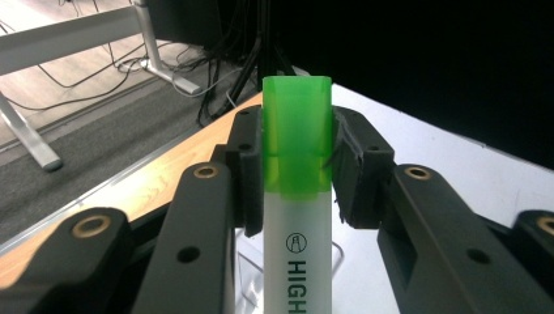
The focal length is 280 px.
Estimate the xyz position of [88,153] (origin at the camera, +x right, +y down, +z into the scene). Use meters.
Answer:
(-0.853, -0.016, 1.271)

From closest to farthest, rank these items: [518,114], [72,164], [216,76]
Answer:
[518,114] < [72,164] < [216,76]

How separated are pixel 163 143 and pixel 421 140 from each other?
1206 mm

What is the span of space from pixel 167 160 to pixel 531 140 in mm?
1053

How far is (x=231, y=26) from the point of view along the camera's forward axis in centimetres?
162.6

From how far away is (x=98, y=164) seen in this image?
4.049 ft

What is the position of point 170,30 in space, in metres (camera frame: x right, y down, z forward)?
(-0.697, -0.826, 1.844)

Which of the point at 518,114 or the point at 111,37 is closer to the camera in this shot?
the point at 518,114

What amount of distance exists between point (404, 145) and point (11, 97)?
1959 mm

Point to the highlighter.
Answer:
(297, 196)

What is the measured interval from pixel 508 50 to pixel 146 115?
151.8cm

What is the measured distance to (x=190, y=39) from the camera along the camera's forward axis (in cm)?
181.6

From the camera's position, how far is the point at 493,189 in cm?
35.9

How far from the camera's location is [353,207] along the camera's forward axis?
0.266 feet

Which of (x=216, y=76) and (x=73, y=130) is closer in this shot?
(x=73, y=130)

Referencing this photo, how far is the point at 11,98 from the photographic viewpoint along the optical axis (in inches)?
58.77

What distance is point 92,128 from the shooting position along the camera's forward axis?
139.1 centimetres

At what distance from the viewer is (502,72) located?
83.8 centimetres
